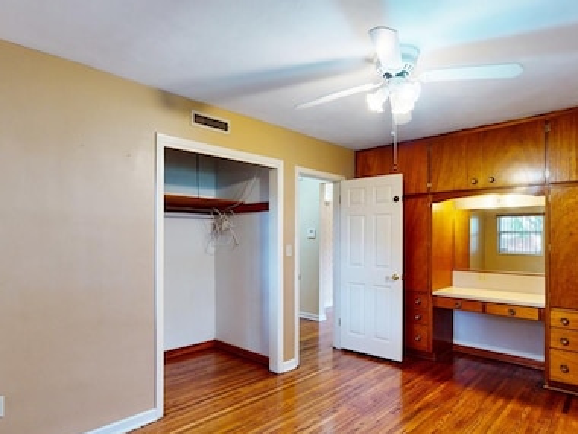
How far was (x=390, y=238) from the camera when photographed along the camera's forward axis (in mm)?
4066

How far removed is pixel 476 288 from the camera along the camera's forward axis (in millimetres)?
4183

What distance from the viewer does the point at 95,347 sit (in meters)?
2.46

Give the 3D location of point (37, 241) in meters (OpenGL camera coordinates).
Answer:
(-1.46, -0.15, -2.26)

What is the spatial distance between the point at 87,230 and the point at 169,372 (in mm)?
1923

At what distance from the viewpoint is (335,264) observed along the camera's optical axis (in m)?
4.50

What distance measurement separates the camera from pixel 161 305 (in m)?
2.82

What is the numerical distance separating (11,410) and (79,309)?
0.62 meters

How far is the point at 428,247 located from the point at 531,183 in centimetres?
112

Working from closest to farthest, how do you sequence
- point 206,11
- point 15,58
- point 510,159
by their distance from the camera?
point 206,11 → point 15,58 → point 510,159

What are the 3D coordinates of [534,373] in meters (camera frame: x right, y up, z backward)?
(2.36, -1.51, -3.60)

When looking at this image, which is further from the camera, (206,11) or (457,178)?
(457,178)

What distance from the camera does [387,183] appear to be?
4.15m

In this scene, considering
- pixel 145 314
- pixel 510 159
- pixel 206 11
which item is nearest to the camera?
pixel 206 11

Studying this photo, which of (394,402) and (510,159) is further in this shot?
(510,159)

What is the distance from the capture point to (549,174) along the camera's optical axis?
330cm

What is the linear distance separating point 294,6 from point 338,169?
2714 millimetres

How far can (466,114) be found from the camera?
133 inches

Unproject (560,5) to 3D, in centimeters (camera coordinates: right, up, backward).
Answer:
(124, 96, -181)

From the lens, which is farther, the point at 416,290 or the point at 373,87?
the point at 416,290

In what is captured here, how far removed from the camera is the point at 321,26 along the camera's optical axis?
6.54 feet

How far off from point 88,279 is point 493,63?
111 inches

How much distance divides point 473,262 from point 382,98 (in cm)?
284
